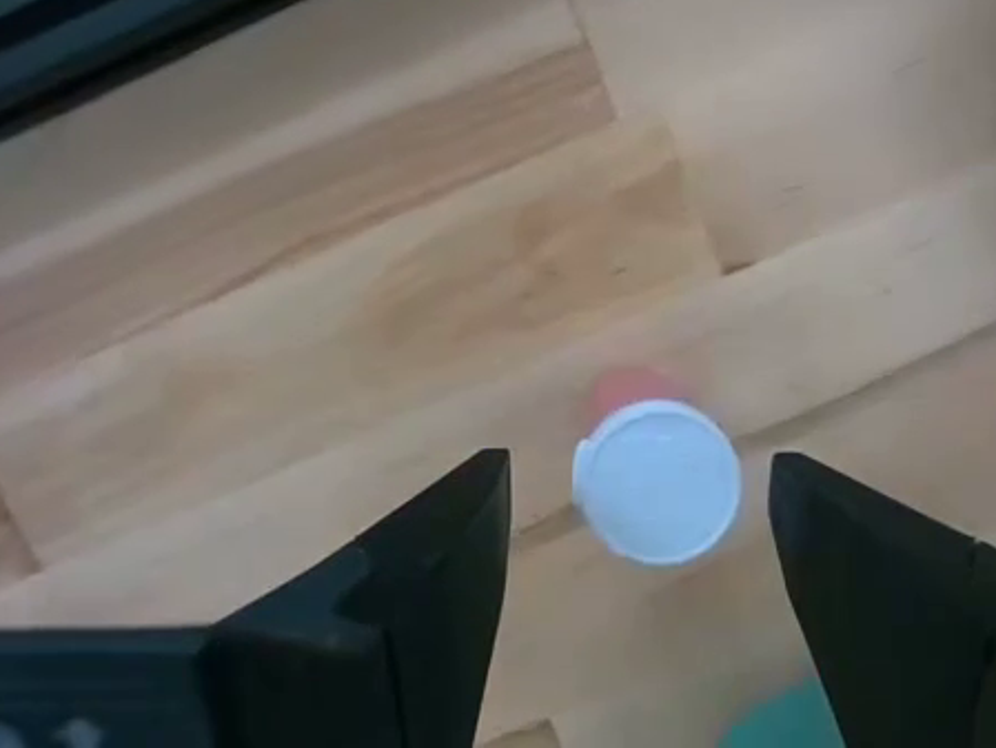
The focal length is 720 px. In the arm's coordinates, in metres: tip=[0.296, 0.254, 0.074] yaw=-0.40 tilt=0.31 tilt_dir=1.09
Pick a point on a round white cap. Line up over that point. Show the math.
Round white cap: pixel (653, 462)
Where the gripper would land: (642, 476)
Error right in the picture ~ 0.001 m
Error up in the picture ~ 0.002 m
Picture right, in the arm's axes = (cos(yaw), sin(yaw)) = (cos(-0.40), sin(-0.40)) = (0.921, -0.389)
Picture up, in the arm's axes = (-sin(yaw), cos(yaw)) = (0.389, 0.921)
Move = error right * picture right + error up * picture up = 0.001 * (0.921, -0.389) + 0.002 * (0.389, 0.921) = (0.002, 0.001) m
New position = tip + move = (0.296, 0.254) + (0.002, 0.001) = (0.298, 0.255) m
Length of the move = sqrt(0.002**2 + 0.001**2) = 0.002 m
Already lined up (within 0.02 m)? 0.002 < 0.02, so yes
